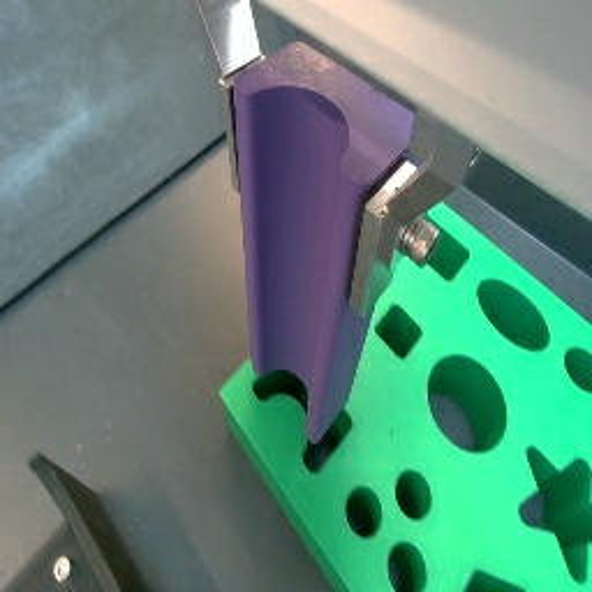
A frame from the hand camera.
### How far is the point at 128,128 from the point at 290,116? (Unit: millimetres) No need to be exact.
308

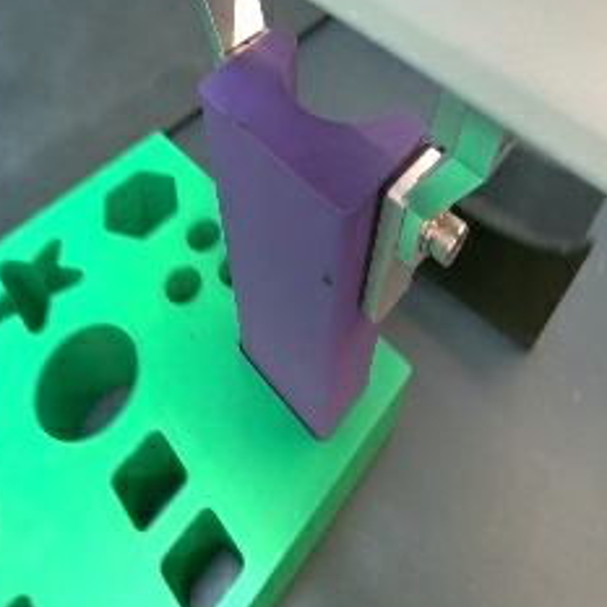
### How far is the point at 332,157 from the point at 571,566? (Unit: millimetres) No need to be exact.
207

